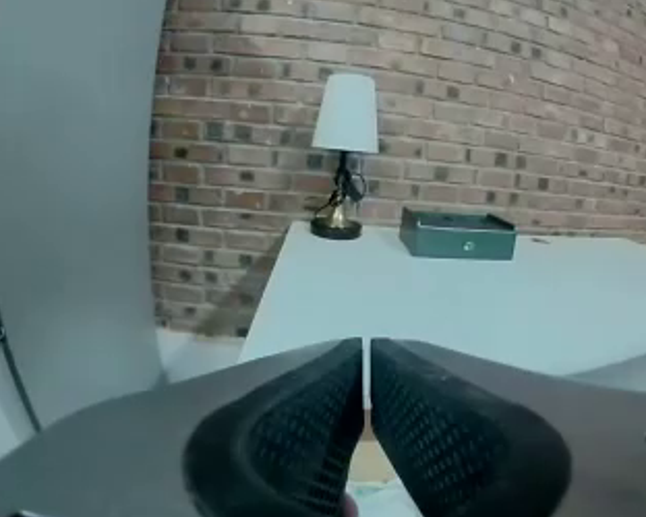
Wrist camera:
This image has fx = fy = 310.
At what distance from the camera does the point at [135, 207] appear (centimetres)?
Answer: 74.8 cm.
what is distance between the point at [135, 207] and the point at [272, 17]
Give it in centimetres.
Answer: 62.8 cm.
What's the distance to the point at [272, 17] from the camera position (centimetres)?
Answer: 69.7 cm.
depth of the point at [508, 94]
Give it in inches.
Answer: 30.8 in.
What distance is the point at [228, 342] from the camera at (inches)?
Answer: 41.5 in.
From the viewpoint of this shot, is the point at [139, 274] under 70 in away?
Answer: Yes.
